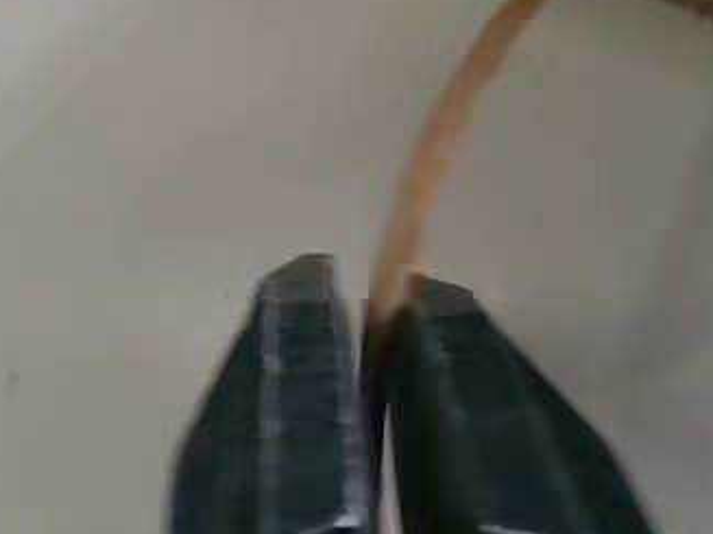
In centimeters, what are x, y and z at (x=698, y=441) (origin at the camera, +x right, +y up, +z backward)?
(4.2, -2.2, -11.2)

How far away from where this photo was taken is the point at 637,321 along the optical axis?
0.391 feet

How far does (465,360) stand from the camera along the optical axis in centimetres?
7.7

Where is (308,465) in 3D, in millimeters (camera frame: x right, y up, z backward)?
(-4, -15, -65)

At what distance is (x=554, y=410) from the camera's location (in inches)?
2.89

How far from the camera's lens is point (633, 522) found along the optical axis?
2.65 inches

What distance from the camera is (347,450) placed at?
2.59 inches

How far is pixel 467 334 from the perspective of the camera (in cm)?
8.1

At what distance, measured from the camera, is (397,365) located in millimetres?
83

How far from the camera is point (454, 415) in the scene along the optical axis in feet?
0.235

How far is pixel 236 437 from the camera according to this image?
6.7cm
